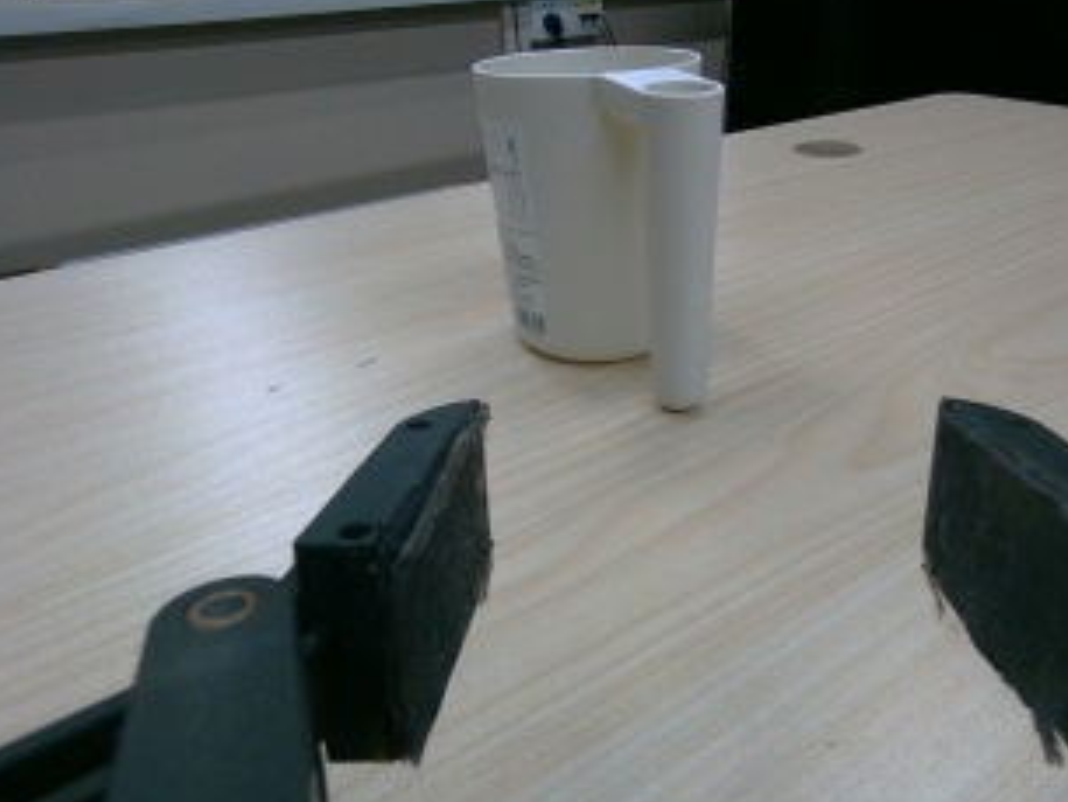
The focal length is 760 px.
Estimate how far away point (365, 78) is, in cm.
142.8
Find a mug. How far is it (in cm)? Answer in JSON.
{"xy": [590, 204], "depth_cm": 23.6}
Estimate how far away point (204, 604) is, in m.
0.066
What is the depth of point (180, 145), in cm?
131.9
